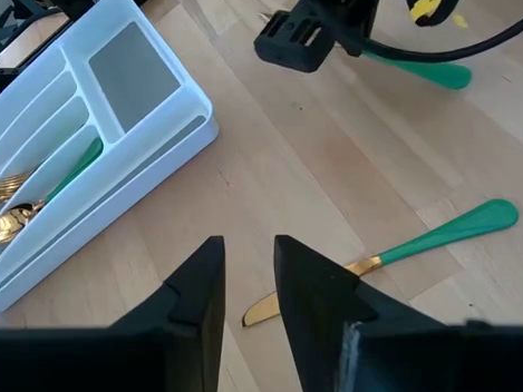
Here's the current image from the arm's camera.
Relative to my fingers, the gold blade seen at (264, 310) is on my right.
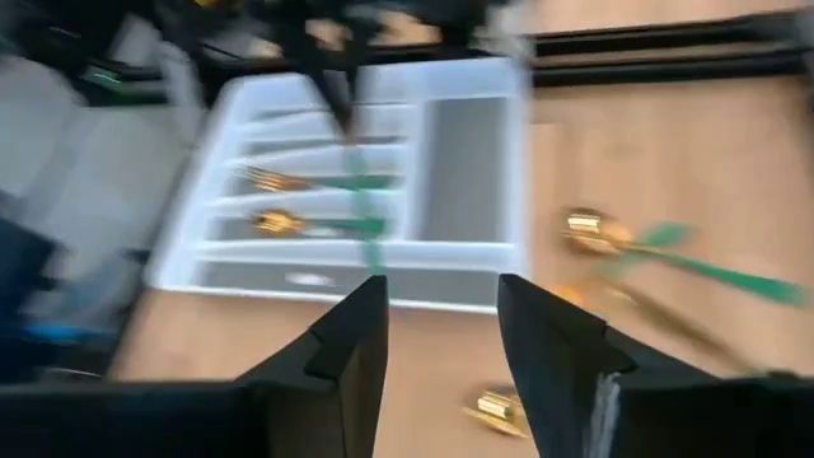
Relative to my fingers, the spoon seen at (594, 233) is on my right.
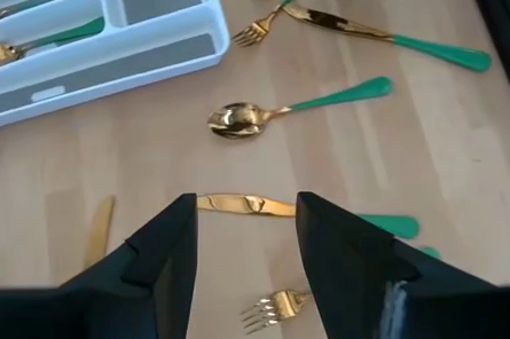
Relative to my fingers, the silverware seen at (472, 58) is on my right.
